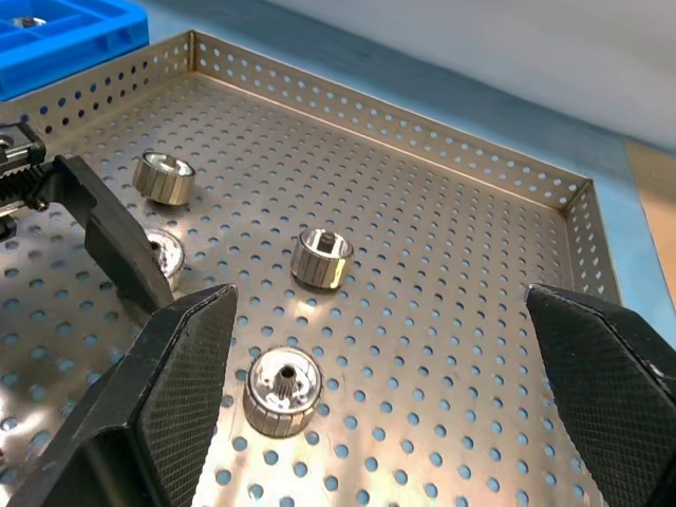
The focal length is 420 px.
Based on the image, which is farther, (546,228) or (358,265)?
(546,228)

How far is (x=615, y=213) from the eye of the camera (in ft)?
1.345

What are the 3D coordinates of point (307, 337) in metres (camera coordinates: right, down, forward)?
(-0.014, 0.047, 0.236)

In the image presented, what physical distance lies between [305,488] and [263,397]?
45mm

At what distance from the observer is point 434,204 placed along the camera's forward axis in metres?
0.357

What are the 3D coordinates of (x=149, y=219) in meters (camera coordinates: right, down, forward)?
(-0.120, -0.023, 0.270)

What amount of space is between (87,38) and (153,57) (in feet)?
0.230

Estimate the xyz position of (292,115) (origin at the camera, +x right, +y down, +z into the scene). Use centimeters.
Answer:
(-4.0, -13.6, 40.5)

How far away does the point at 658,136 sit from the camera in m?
0.556

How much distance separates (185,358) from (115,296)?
0.590 ft

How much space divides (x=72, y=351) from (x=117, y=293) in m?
0.039

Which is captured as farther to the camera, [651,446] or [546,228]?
[546,228]

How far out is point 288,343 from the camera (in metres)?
0.232

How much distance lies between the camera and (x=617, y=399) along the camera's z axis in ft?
0.224

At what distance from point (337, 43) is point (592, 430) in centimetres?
57.1

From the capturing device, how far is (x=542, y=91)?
1.828 feet

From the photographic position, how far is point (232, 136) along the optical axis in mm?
355

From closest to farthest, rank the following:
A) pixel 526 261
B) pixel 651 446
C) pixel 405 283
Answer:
pixel 651 446 < pixel 405 283 < pixel 526 261

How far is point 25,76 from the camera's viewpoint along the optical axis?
26.4cm

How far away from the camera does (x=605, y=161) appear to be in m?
0.490

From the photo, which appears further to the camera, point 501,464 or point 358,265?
point 358,265

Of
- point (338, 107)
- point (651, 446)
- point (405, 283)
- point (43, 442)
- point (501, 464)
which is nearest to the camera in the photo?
point (651, 446)

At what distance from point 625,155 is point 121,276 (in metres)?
0.591
